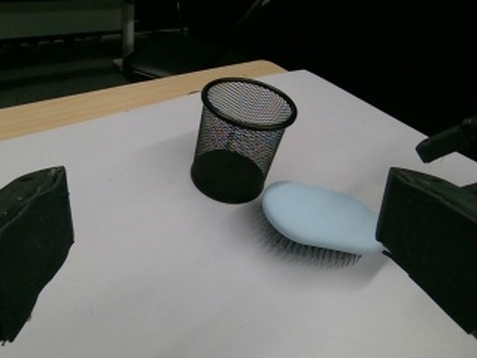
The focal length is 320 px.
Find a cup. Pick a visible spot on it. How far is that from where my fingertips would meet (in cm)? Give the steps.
Where the fingertips would meet: at (232, 184), depth ≈ 11.2 cm
Cup: at (249, 111), depth ≈ 34.1 cm
Forward = object depth - fingertip depth = 34.1 - 11.2 = 22.9 cm
Right of the fingertips ≈ 3.8 cm
Down from the fingertips ≈ -7.3 cm
Straight-line distance = √(forward² + right² + down²) = √(22.9² + 3.8² + (-7.3)²) = 24.3 cm
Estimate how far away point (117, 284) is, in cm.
25.4
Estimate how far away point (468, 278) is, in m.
0.07
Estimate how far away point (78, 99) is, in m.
0.47
